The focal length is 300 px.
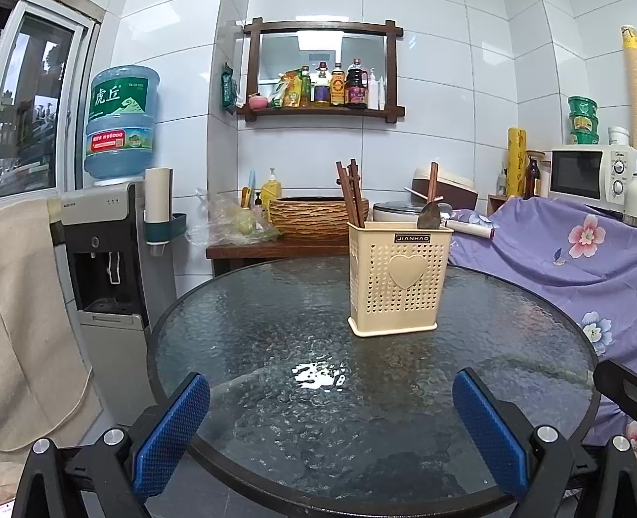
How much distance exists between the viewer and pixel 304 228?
105.2 cm

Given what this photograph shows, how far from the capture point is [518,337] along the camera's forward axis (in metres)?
0.401

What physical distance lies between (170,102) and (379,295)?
105.0 cm

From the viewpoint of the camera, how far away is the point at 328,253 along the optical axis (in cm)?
102.0

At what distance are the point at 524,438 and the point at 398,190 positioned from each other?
4.790ft

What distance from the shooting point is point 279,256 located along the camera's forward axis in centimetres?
102.1

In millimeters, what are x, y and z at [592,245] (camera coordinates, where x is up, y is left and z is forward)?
(68, -878, 679)

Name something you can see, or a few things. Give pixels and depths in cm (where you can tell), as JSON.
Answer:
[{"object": "round glass desk", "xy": [283, 347]}, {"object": "wooden-handled spoon", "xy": [429, 211], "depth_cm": 43.0}]

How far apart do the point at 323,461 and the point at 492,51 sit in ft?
6.346

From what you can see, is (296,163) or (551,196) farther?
(296,163)

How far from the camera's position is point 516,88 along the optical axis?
49.34 inches

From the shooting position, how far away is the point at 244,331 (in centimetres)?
44.4

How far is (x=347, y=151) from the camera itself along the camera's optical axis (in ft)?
4.539

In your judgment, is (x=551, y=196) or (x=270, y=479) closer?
(x=270, y=479)

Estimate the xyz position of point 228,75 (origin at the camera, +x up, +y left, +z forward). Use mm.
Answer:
(744, 367, 1031)

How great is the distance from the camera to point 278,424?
259 millimetres

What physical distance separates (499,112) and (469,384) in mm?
1747

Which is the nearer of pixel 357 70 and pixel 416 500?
pixel 416 500
